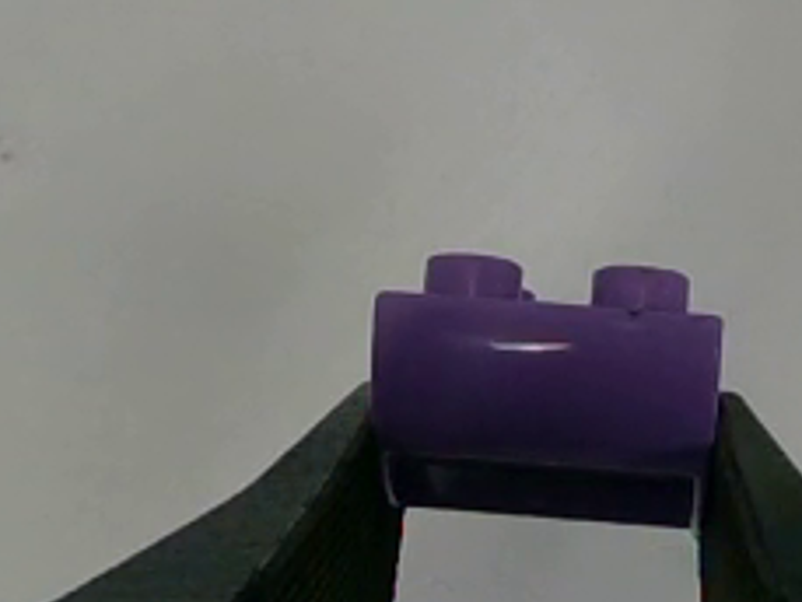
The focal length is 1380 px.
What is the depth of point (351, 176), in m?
0.41
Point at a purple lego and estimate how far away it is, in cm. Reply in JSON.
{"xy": [513, 400], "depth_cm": 12.5}
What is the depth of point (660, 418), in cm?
12.4
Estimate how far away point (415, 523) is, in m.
0.38
